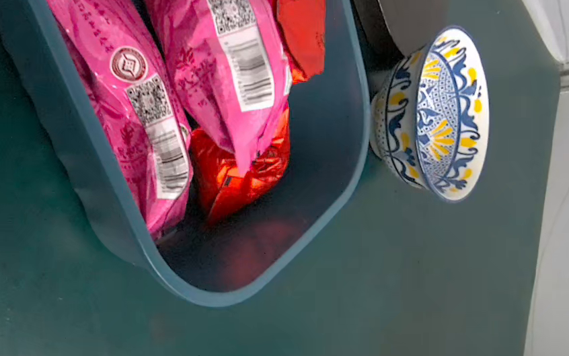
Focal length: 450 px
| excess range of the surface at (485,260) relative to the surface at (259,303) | 11.4 inches |
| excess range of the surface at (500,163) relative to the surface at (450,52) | 8.7 inches |
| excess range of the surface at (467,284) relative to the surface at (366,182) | 6.0 inches |
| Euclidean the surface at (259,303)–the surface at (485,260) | 14.6 inches |
